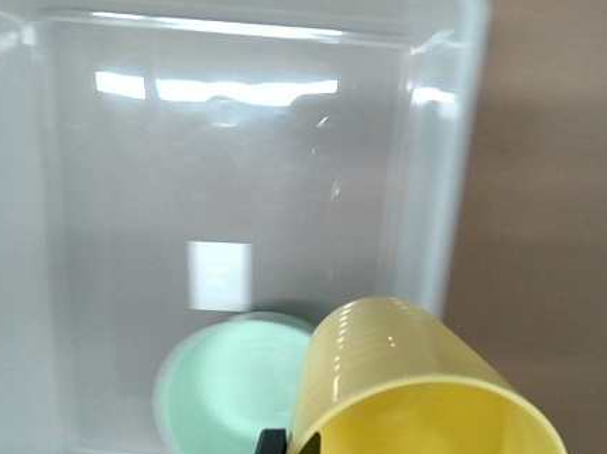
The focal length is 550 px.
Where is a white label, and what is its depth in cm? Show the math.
Location: (216, 265)
Opposite edges: (219, 243), (219, 310)
Size in pixels = 310 − 243 = 67 px
Real size ≈ 4.6 cm
Depth = focal length × real size / size in pixels = 550 × 4.6 / 67 = 37.8 cm
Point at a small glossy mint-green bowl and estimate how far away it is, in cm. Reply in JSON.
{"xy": [226, 385], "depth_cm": 37.2}
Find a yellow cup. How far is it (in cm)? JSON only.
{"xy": [424, 427], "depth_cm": 21.7}
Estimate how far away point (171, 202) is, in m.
0.340
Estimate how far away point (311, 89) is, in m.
0.316
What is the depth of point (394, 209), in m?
0.335
